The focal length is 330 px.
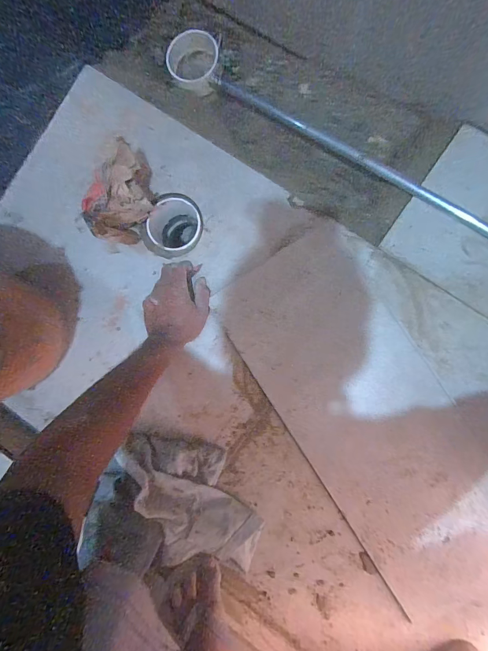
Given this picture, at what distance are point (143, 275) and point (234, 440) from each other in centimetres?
32.0

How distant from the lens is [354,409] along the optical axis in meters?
0.506

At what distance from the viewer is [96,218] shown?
1.643ft

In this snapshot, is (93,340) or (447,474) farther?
(93,340)

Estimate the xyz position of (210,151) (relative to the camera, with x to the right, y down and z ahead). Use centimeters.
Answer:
(-5.8, -29.9, 56.0)

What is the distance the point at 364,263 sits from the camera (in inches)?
20.17

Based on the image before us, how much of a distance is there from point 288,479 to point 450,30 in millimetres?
757

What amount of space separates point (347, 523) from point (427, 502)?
0.126m

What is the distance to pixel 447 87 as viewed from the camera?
0.537m

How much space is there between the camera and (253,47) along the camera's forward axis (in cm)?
64.7

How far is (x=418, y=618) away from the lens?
50.3cm

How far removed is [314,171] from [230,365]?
14.45 inches

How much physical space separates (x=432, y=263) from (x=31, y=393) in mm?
710

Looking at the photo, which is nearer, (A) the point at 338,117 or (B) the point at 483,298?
(B) the point at 483,298

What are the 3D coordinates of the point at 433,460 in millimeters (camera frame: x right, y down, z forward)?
(289, 206, 498)

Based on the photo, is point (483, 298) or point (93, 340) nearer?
point (483, 298)

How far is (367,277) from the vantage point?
0.511 meters

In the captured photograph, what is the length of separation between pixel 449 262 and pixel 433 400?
216 millimetres

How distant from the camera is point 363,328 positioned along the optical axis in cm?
51.5

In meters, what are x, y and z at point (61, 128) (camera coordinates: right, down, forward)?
(-0.326, -0.352, 0.582)

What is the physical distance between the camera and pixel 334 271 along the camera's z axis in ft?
1.685
